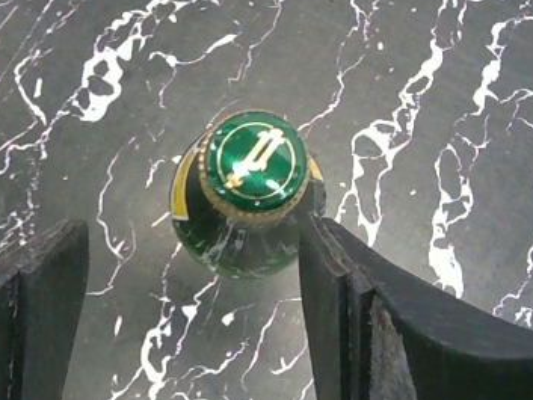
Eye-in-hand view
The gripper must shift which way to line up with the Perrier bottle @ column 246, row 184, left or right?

Right

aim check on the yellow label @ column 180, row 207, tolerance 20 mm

No

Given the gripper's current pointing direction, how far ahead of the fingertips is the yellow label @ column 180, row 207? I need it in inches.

1.6 in

